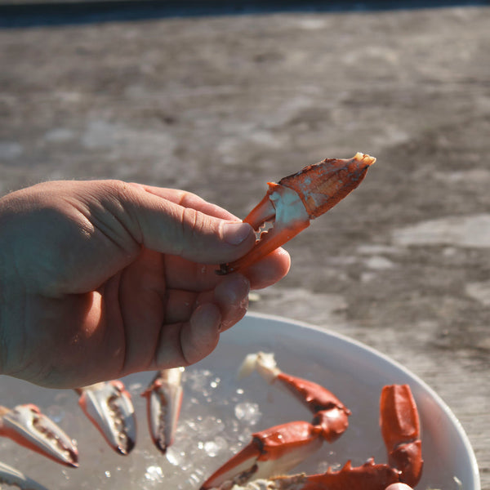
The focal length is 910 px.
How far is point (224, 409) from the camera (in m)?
0.532
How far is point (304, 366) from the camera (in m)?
0.538
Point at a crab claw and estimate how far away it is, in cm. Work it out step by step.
Location: (300, 203)
Edge pixels: (218, 270), (365, 154)
Size in the image = √((365 − 218)² + (270 − 154)²) = 187 px
Physical size ≈ 9.0 cm
Distance = focal length × physical size ÷ size in the image = 910 × 9.0 ÷ 187 = 43.8 cm
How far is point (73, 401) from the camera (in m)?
0.539
